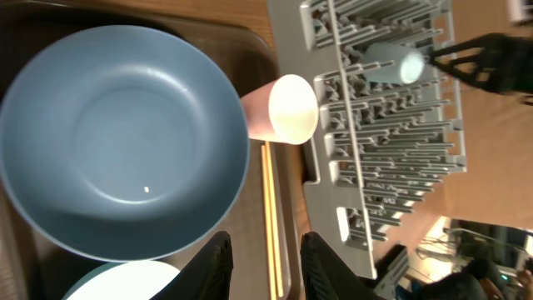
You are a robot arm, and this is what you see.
Estimate the distance between the camera and the tray located at (42, 270). Roughly is fine.
9 in
What's the minimum gripper opening that fits around the small pink cup? Roughly is fine.
3 in
